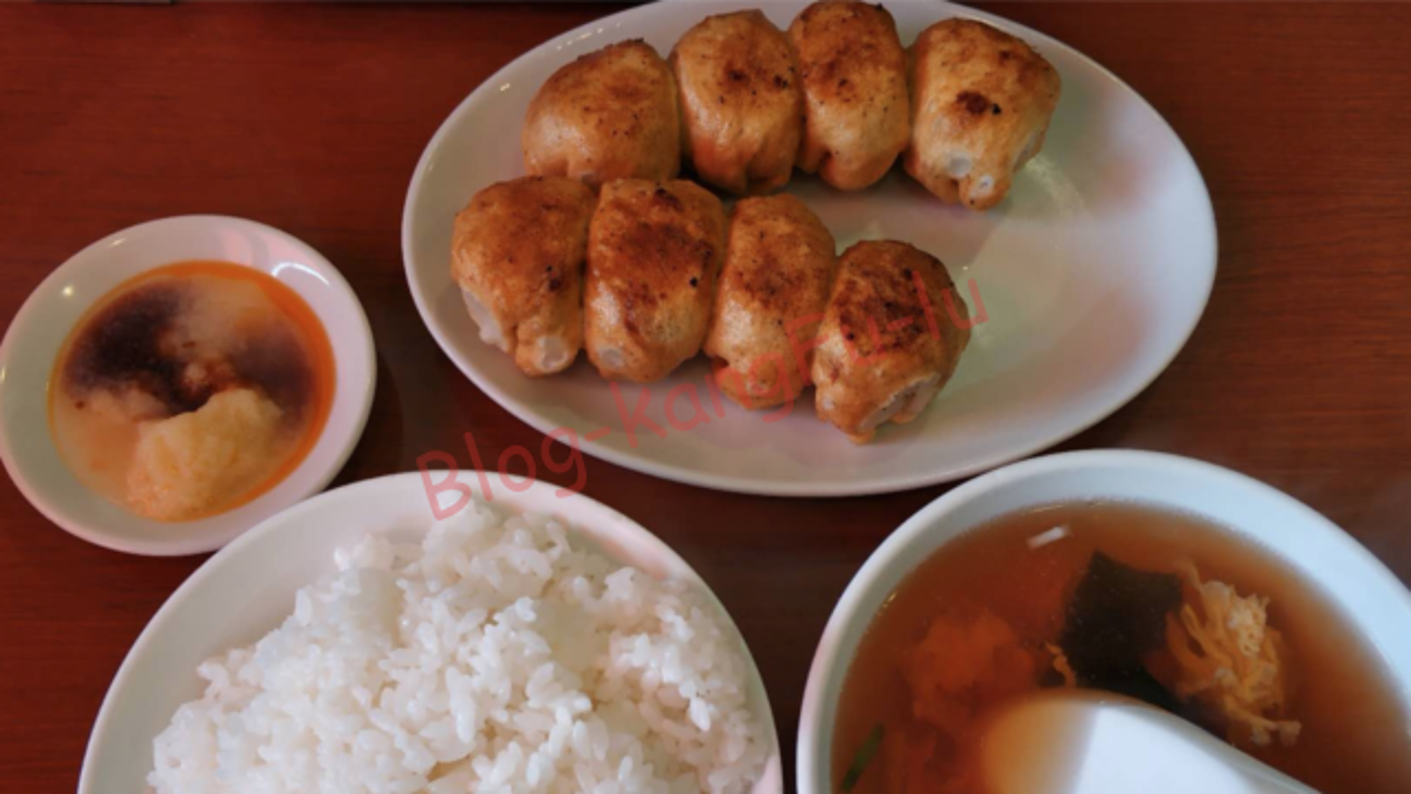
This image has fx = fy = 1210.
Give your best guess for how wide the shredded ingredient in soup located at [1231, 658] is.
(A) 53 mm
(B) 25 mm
(B)
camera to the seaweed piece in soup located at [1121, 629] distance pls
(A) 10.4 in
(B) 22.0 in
(A)
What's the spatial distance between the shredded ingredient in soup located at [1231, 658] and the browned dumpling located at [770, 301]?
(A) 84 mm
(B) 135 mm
(B)
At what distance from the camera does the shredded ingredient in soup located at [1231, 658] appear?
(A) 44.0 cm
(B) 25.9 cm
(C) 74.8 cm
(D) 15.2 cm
(B)
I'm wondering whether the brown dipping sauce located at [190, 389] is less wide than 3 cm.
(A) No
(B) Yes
(A)
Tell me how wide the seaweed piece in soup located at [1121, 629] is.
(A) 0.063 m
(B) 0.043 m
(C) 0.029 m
(C)
